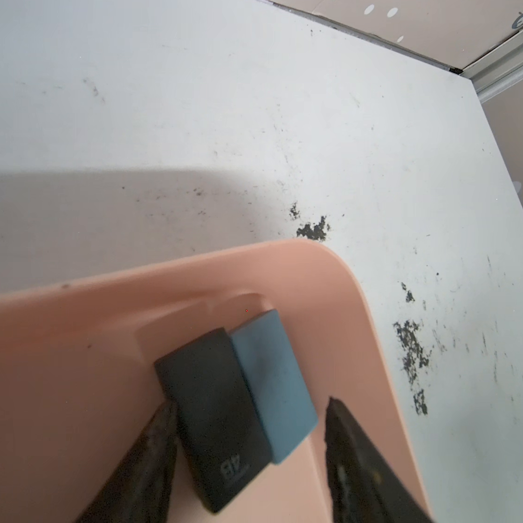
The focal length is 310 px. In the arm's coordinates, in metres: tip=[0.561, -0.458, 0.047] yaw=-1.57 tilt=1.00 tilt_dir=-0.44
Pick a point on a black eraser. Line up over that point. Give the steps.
Black eraser: at (215, 409)
Spot straight below the gripper: (233, 412)
Gap right in the image ~ -0.007 m
Gap up in the image ~ 0.001 m
Image right, in the arm's axes = (cos(yaw), sin(yaw)) = (cos(-1.57), sin(-1.57)) = (0.001, -1.000)
Image up, in the arm's axes = (-sin(yaw), cos(yaw)) = (1.000, 0.001)
Move = gap right * image right + gap up * image up = -0.007 * (0.001, -1.000) + 0.001 * (1.000, 0.001) = (0.001, 0.007) m
Target = tip + move = (0.561, -0.458) + (0.001, 0.007) = (0.562, -0.451) m
Length of the move = sqrt(0.001**2 + 0.007**2) = 0.007 m
Lined up before the move (within 0.02 m)? 0.007 < 0.02, so yes
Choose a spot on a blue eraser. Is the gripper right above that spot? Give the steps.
Blue eraser: at (271, 375)
Spot straight below the gripper: (233, 412)
Gap right in the image ~ 0.015 m
Gap up in the image ~ 0.010 m
Image right, in the arm's axes = (cos(yaw), sin(yaw)) = (cos(-1.57), sin(-1.57)) = (0.001, -1.000)
Image up, in the arm's axes = (-sin(yaw), cos(yaw)) = (1.000, 0.001)
Move = gap right * image right + gap up * image up = 0.015 * (0.001, -1.000) + 0.010 * (1.000, 0.001) = (0.010, -0.015) m
Target = tip + move = (0.561, -0.458) + (0.010, -0.015) = (0.571, -0.473) m
Length of the move = sqrt(0.010**2 + (-0.015)**2) = 0.018 m
Lined up (within 0.02 m)? 0.018 < 0.02, so yes
